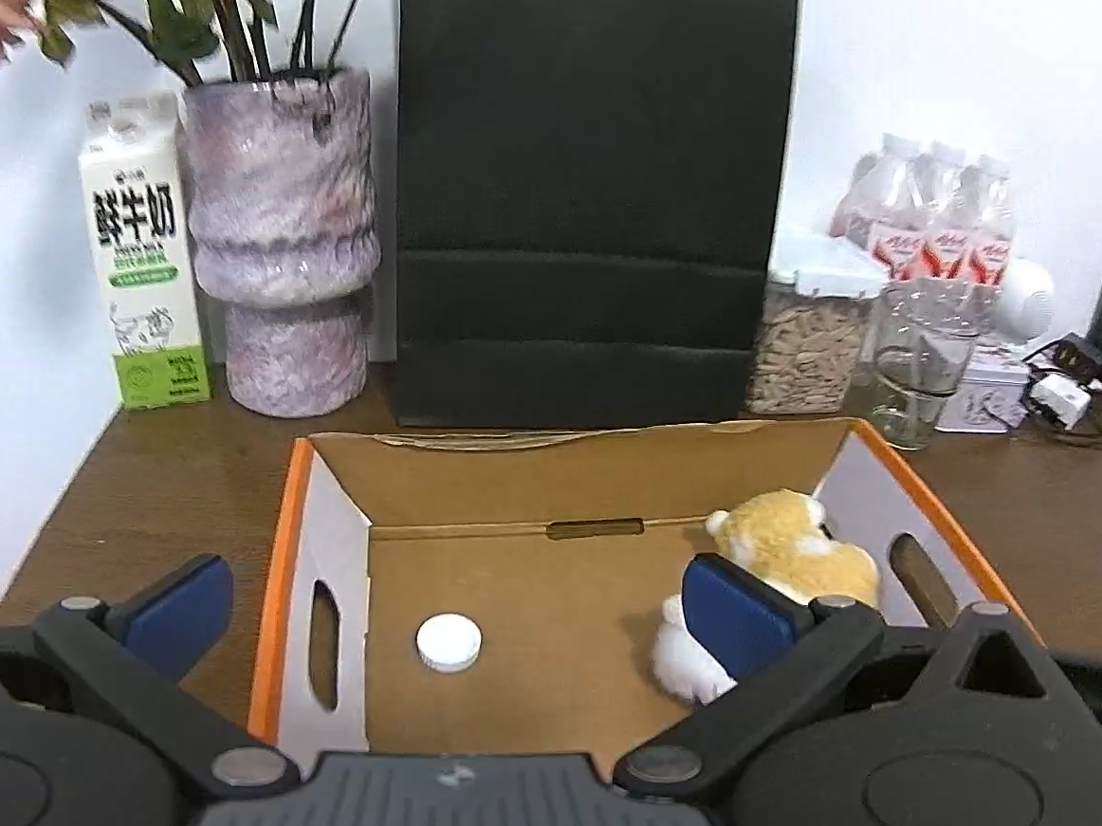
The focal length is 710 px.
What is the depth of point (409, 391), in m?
0.504
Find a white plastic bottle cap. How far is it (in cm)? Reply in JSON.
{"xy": [446, 638], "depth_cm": 32.7}
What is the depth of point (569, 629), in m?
0.346
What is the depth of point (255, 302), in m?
0.453
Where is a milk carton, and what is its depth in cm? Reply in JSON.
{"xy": [130, 168], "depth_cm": 43.7}
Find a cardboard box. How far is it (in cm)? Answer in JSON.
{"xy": [557, 540], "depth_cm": 40.5}
